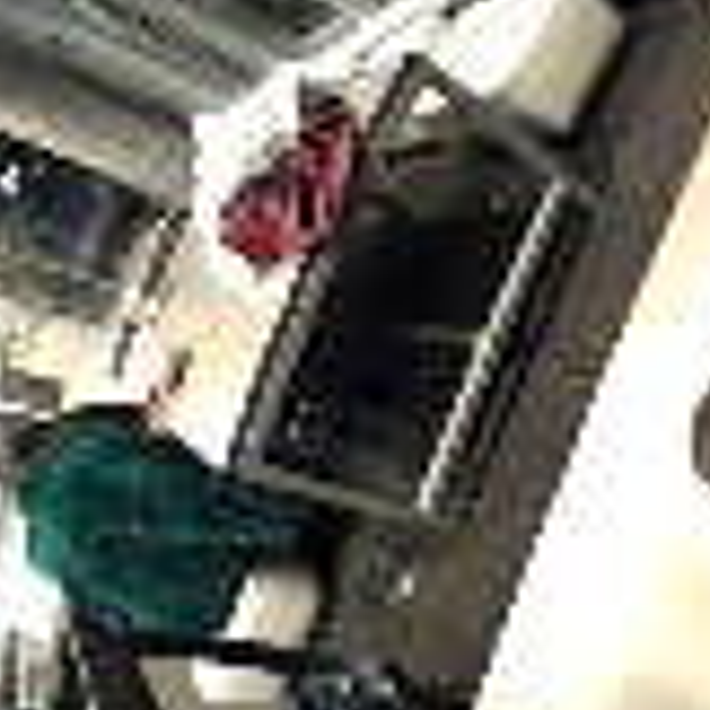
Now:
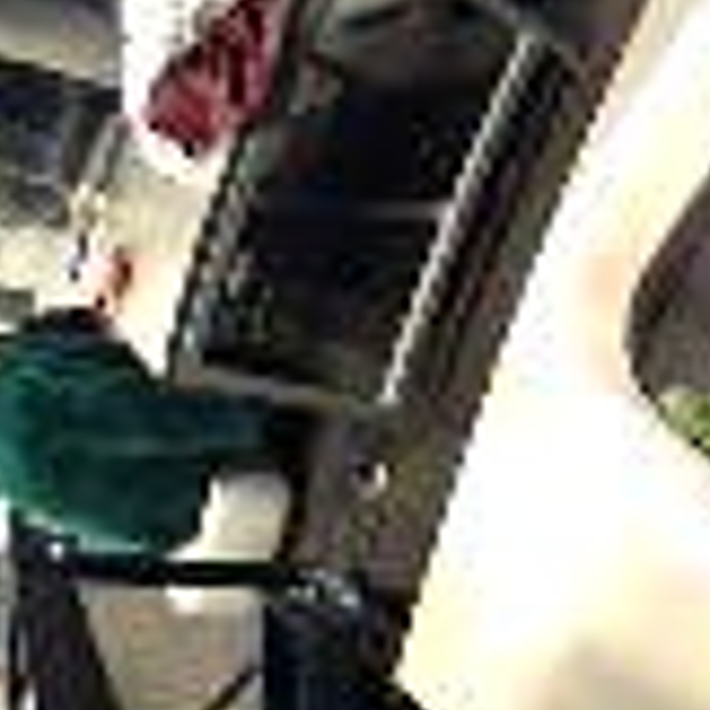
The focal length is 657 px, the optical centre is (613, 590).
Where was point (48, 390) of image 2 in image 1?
[100, 472]
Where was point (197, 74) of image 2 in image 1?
[268, 197]
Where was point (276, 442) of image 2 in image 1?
[313, 542]
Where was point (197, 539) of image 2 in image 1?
[232, 625]
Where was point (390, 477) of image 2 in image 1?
[415, 586]
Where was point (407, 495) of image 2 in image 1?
[433, 602]
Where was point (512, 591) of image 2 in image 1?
[583, 640]
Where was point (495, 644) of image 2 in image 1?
[567, 683]
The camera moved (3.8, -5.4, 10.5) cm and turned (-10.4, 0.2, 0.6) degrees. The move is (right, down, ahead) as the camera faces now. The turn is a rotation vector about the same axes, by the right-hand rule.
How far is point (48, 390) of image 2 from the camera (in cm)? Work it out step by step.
Same point in image 1: (100, 472)
Lens distortion: too large to triangulate
Depth ≈ 127.3 cm
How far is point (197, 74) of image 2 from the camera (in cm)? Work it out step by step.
Same point in image 1: (268, 197)
Lens distortion: too large to triangulate
Depth ≈ 85.9 cm
